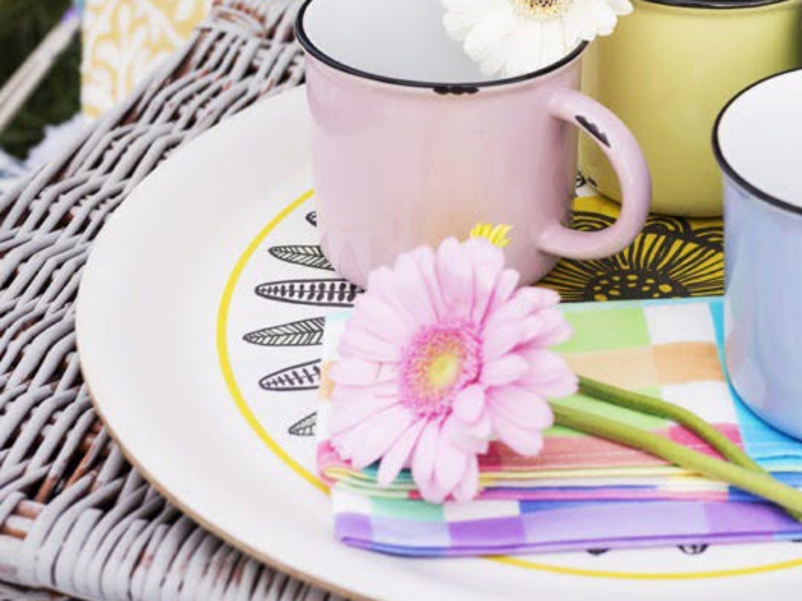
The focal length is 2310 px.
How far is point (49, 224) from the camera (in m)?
0.730
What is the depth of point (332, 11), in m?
0.673
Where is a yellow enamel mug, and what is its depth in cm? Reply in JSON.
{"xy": [697, 31], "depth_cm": 67.5}
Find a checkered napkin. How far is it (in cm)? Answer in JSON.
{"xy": [671, 493], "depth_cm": 60.7}
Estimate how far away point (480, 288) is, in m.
0.586
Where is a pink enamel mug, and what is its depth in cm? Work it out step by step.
Location: (443, 133)
Endpoints: (297, 38), (629, 242)
Size in the image = sqrt((629 - 297)^2 + (242 - 38)^2) = 390 px
Real size ≈ 11.0 cm
Depth = focal length * real size / size in the image = 2310 * 11.0 / 390 = 65.2 cm
